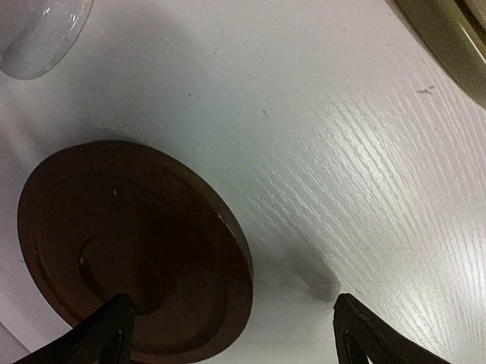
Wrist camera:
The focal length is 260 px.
With 2 cm more along my pointing direction, would I still be short of the brown coaster at x=133, y=254? Write 1 for yes and 0 for no.
Answer: 0
left or right of the gripper, the cup at x=34, y=31? Tell me briefly.
Answer: Looks like left.
How far vertically does the cup at x=34, y=31 sit from the gripper's forward line, in the gripper's own frame in centimeters? Tell me briefly.
Answer: Target offset 11.2 cm up.
does the gripper's pointing line pass within 3 cm of the brown coaster at x=133, y=254
Write 1 for yes and 0 for no.
Answer: 0
Tell me whether the jaws would still fall short of the cup at x=34, y=31 once pushed 2 cm along their axis. Write 1 for yes and 0 for no.
Answer: 1
